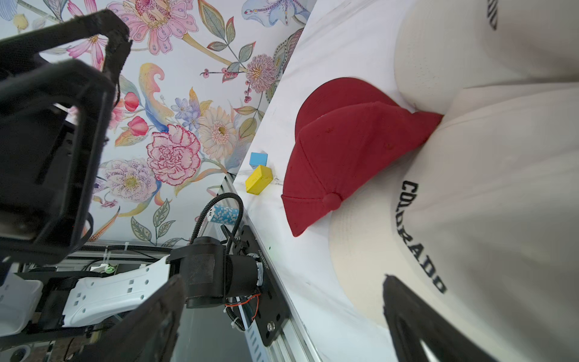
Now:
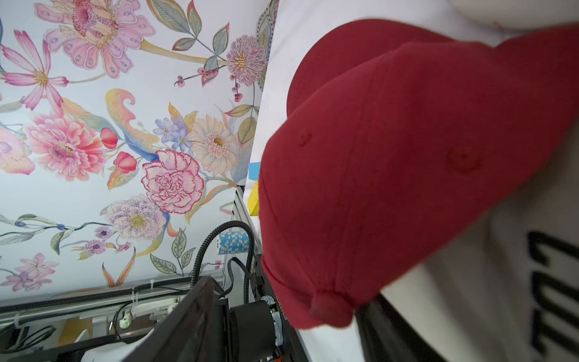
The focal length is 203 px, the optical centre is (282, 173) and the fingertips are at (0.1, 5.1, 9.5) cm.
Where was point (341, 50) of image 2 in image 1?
[342, 93]
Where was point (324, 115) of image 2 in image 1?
[340, 124]
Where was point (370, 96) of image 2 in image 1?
[361, 120]
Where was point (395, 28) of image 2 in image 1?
[374, 90]
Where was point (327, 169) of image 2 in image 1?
[340, 145]
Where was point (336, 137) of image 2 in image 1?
[345, 133]
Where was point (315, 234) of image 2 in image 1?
[332, 169]
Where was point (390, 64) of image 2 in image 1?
[370, 108]
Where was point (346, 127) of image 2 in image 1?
[350, 130]
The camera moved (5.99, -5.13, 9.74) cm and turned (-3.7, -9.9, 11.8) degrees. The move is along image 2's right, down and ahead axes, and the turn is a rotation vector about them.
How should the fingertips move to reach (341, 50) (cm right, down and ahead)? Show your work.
Match in image 1: (342, 93)
Lens distortion: small, but non-square pixels can throw off triangulation
Depth by eye: about 16.9 cm
Right of the camera: about 4.9 cm
Down from the camera: about -9.6 cm
From the fingertips = (right, down, depth) - fingertips = (4.9, -9.6, 16.9) - (0.1, 5.1, 9.5) = (4.8, -14.7, 7.4) cm
Between the fingers? no
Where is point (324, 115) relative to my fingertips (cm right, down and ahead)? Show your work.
Match in image 1: (340, 124)
Lens distortion: small
With the camera's turn undone = (340, 124) rotated by (3.7, 9.9, -11.8) degrees = (368, 91)
Parallax in x = 368 - 324 = 44 px
Pixels from centre = 368 - 282 = 86 px
Depth = (focal length * move right - pixels from centre * move ahead) / parallax = (203 * 5.99 - 86 * 9.74) / 44 = (1215.97 - 837.64) / 44 = 378.33 / 44 = 8.6 cm
Right of the camera: about 1.8 cm
Down from the camera: about -2.3 cm
From the fingertips = (right, down, depth) - fingertips = (1.8, -2.3, 8.6) - (0.1, 5.1, 9.5) = (1.7, -7.4, -0.9) cm
Between the fingers? no
